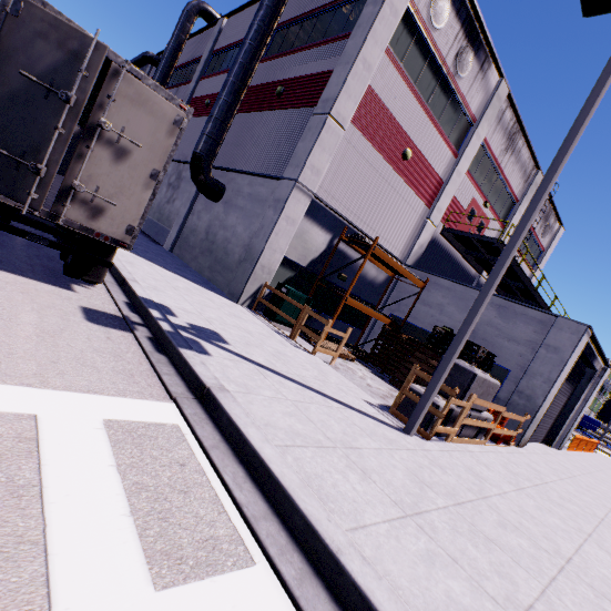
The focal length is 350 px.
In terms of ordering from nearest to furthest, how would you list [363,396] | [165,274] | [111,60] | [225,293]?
[111,60]
[363,396]
[165,274]
[225,293]

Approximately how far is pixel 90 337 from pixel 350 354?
10.6 metres

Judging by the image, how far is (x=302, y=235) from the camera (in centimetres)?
1395

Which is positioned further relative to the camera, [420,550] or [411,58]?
[411,58]

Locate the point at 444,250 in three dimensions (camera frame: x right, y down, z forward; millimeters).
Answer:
(7806, -3104, 20225)

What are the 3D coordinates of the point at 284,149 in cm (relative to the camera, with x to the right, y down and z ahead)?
(-85, -620, 1427)

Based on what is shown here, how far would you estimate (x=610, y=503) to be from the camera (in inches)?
433

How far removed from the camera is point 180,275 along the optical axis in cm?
1295

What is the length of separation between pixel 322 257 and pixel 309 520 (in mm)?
12489

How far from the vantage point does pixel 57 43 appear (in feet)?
16.4

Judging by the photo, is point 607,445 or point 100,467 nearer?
point 100,467

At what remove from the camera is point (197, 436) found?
13.0ft

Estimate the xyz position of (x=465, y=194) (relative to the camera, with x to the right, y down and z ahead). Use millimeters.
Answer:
(8628, -5977, 19504)

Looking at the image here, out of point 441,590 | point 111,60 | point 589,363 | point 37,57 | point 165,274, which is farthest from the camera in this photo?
point 589,363

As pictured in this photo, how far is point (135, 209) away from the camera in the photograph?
6.51m

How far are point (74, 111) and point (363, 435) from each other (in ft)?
21.9

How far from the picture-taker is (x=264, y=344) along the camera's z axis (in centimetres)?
895

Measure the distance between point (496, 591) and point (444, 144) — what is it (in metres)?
17.7

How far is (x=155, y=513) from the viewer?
2.75 meters

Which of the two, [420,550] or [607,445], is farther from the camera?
[607,445]

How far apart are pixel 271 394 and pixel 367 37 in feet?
42.0

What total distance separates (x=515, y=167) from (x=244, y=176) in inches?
647

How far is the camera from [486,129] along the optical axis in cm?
1820
